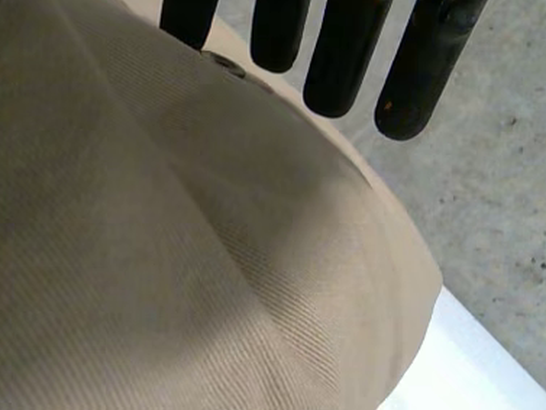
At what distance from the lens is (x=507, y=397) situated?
1.353ft

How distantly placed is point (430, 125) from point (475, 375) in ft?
0.913

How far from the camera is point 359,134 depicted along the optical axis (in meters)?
0.619

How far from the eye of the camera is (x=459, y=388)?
337 mm

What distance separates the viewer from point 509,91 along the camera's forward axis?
566mm

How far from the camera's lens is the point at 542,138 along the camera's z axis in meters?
0.555

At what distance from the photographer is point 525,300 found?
559mm

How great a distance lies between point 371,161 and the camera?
61.3 cm

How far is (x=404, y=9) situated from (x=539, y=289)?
30.0cm

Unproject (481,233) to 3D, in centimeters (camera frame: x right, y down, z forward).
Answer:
(19.6, 2.7, 57.3)

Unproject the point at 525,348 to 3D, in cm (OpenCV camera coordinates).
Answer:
(22.8, 13.1, 55.7)

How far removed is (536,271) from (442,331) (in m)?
0.183

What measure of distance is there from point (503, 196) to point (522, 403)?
0.671 ft

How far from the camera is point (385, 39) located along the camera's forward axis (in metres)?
0.611

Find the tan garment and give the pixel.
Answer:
(144, 318)
